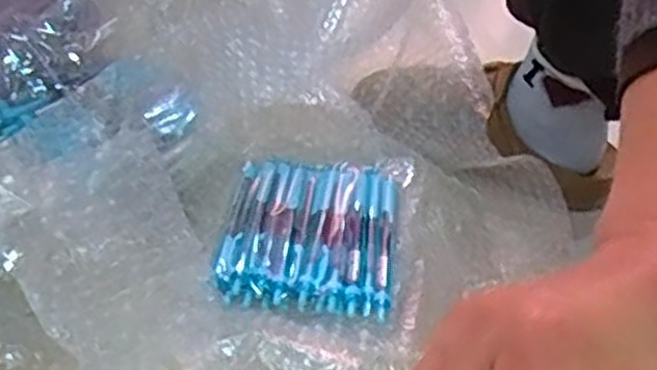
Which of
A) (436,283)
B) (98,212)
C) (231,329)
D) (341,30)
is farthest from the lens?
(341,30)

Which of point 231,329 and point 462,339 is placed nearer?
point 462,339

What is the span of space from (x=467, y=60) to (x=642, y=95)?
0.321 metres

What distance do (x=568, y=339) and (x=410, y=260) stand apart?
1.266 ft

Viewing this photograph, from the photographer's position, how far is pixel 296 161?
65.1cm

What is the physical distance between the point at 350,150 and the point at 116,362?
28.1 centimetres

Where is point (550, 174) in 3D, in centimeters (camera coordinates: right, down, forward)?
(17.8, -0.9, 62.1)

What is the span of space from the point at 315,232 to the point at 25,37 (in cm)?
25.7

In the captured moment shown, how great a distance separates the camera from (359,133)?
654mm

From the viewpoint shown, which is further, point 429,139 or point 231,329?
point 429,139

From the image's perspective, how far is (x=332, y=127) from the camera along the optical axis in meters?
0.644

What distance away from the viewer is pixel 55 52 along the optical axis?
1.935 feet

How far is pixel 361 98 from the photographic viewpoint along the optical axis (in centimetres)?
69.0

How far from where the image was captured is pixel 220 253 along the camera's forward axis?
0.570m

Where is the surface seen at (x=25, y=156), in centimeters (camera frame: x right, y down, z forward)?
(-17.8, -1.7, 45.9)

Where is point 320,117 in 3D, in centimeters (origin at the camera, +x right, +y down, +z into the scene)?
(-0.6, -5.5, 64.4)

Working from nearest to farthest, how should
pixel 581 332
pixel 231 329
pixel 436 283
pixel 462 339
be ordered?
pixel 581 332 → pixel 462 339 → pixel 231 329 → pixel 436 283

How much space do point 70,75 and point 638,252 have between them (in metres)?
0.471

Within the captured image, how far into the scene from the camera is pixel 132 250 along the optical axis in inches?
16.32

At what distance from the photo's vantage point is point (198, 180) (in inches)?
24.07

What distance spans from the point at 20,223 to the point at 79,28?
0.266m

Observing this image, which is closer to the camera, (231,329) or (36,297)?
(36,297)

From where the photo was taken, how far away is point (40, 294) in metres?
0.412
